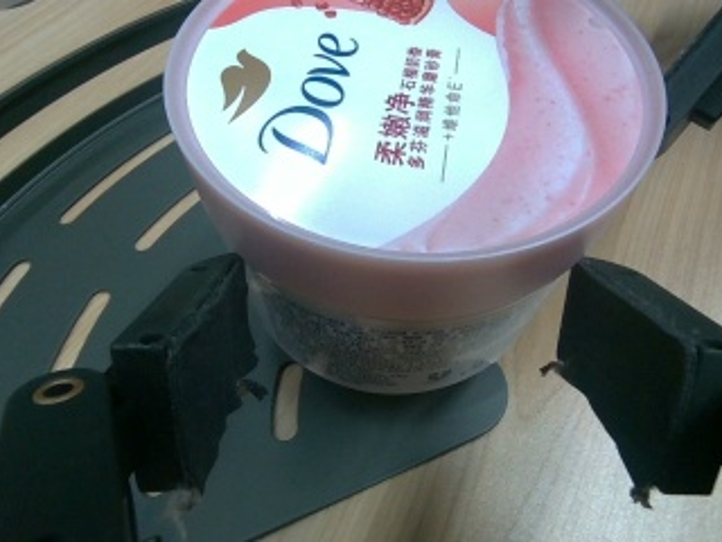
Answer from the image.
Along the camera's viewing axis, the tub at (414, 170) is 74 mm out.
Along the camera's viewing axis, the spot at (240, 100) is 81 mm out.
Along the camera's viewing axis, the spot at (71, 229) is 204 mm out.
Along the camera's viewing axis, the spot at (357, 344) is 91 mm out.
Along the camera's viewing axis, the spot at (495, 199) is 71 mm out.
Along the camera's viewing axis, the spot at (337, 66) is 84 mm out.
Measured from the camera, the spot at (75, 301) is 185 mm away.
